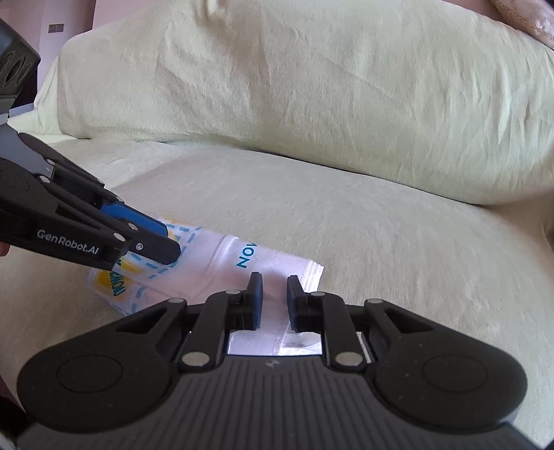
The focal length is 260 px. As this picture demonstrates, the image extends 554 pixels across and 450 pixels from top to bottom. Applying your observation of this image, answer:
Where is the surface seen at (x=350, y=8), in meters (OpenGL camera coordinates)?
(0.145, 0.420, -0.360)

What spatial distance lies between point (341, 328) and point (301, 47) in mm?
533

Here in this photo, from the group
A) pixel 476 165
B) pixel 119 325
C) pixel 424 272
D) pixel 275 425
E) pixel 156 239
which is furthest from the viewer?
pixel 476 165

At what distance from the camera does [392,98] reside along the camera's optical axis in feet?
1.400

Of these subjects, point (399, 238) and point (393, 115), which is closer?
point (399, 238)

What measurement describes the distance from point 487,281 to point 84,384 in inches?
14.92

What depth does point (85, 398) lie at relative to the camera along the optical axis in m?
0.035

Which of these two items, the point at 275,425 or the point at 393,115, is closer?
the point at 275,425

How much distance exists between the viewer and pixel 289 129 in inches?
20.91

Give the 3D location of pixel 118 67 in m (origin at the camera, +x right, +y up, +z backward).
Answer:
(-0.459, 0.457, -0.550)

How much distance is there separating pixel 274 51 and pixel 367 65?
7.60 inches

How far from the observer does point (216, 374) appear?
5.1 cm

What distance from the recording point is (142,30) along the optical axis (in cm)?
49.3

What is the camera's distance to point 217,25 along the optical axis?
0.452m

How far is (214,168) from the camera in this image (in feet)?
1.557

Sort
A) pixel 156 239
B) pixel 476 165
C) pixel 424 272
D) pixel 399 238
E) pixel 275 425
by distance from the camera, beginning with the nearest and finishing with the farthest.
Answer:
1. pixel 275 425
2. pixel 156 239
3. pixel 424 272
4. pixel 399 238
5. pixel 476 165

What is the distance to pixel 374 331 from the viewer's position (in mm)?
73

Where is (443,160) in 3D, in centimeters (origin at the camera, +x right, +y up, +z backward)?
(33.8, 13.0, -43.8)

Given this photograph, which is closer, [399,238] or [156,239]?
[156,239]

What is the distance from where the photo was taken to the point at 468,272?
262 millimetres

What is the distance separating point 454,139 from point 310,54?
33.4cm

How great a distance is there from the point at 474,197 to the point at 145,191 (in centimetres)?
64.7

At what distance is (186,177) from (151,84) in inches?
13.86
